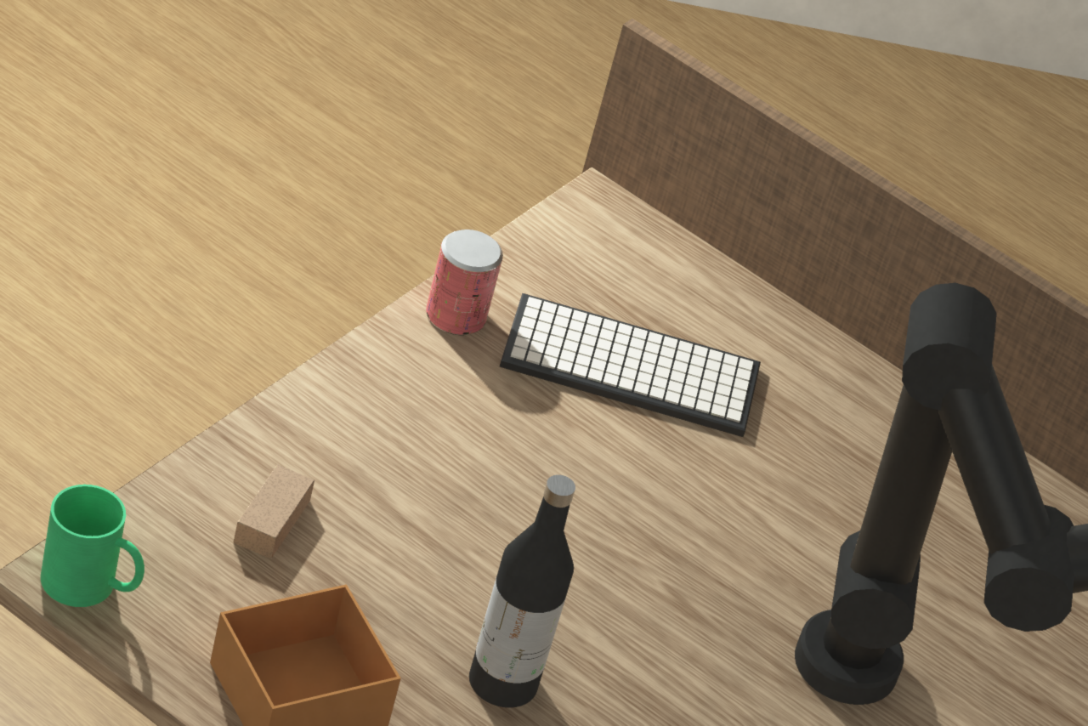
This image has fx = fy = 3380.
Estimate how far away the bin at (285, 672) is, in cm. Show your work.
Physical size ≈ 17.2 cm
Endpoints: (223, 686), (384, 651)
Size in pixels = √((384 − 223)² + (686 − 651)²) = 165 px
Depth = focal length × physical size / size in pixels = 3380 × 17.2 / 165 = 352.3 cm
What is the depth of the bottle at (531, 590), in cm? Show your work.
Physical size ≈ 7.4 cm
Endpoints: (496, 580), (564, 600)
Size in pixels = √((564 − 496)² + (600 − 580)²) = 71 px
Depth = focal length × physical size / size in pixels = 3380 × 7.4 / 71 = 352.3 cm
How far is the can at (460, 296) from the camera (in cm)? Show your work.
Physical size ≈ 12.7 cm
Endpoints: (451, 334), (477, 231)
Size in pixels = √((477 − 451)² + (334 − 231)²) = 106 px
Depth = focal length × physical size / size in pixels = 3380 × 12.7 / 106 = 405.0 cm
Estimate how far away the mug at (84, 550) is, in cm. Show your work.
Physical size ≈ 12.6 cm
Endpoints: (63, 489), (102, 600)
Size in pixels = √((102 − 63)² + (600 − 489)²) = 118 px
Depth = focal length × physical size / size in pixels = 3380 × 12.6 / 118 = 360.9 cm
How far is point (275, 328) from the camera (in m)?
5.17
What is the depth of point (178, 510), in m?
3.72
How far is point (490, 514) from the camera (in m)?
3.82
